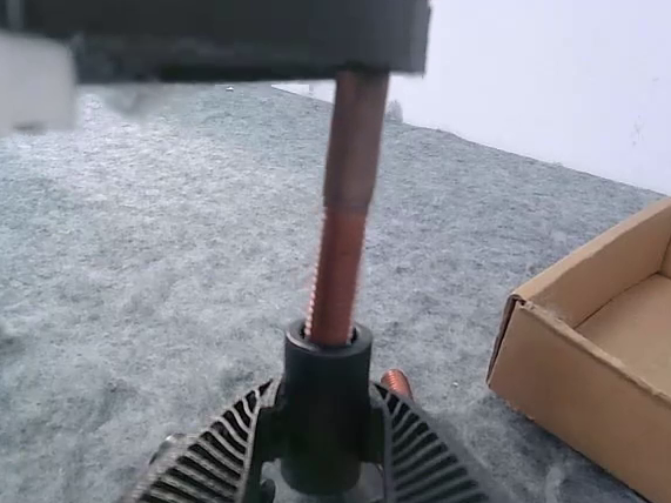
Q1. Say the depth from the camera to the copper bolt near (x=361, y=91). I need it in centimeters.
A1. About 8.6 centimeters.

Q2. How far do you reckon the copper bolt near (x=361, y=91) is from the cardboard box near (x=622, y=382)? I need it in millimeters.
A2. They're about 120 millimeters apart.

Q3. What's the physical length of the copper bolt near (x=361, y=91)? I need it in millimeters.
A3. 52 millimeters, roughly.

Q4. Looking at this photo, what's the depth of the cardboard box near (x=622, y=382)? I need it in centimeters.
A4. Looks like 15.4 centimeters.

